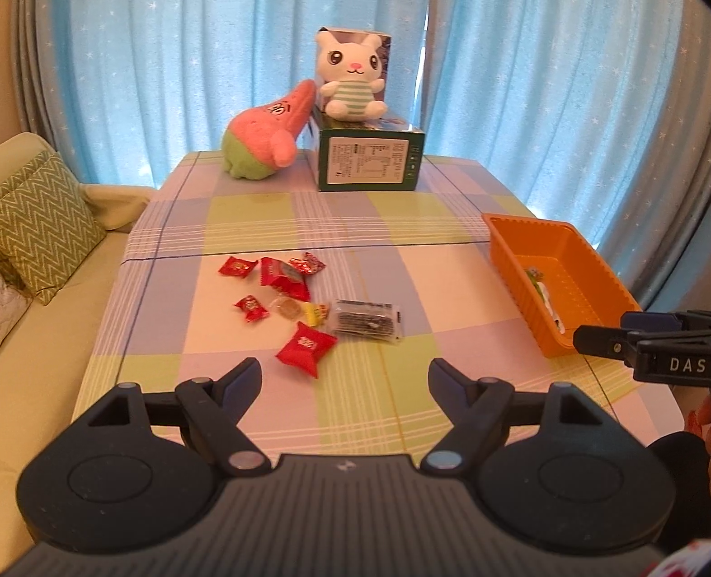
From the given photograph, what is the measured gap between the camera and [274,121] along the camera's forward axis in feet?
1.969

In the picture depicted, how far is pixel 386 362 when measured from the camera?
0.369 m

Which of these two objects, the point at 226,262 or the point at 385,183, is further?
the point at 385,183

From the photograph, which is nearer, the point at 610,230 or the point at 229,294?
the point at 229,294

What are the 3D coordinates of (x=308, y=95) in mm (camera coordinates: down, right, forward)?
(-399, -95, 615)

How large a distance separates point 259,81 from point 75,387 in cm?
96.4

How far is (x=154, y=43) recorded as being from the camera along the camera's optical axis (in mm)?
693

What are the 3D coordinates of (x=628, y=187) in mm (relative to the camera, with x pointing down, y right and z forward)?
(-353, 976, 873)

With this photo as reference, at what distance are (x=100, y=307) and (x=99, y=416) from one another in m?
0.953

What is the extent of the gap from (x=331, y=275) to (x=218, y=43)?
0.770 m

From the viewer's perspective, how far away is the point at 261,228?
522 mm

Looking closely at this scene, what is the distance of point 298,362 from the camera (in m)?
0.327

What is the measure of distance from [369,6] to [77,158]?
1.221 metres

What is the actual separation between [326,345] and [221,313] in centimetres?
13.7

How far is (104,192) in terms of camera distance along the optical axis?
0.919 m

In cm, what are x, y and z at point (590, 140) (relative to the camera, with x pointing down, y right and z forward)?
(-46.9, 76.0, 81.9)

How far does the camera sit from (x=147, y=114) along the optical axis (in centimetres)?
87.1

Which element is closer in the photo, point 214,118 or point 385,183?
point 385,183

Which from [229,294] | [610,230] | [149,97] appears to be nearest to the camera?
[229,294]

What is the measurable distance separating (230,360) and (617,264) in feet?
4.854

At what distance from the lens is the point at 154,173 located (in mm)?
1041

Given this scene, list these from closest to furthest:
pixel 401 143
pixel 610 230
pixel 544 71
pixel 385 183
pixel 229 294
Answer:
pixel 229 294 < pixel 401 143 < pixel 385 183 < pixel 544 71 < pixel 610 230

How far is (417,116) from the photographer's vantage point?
0.818 metres
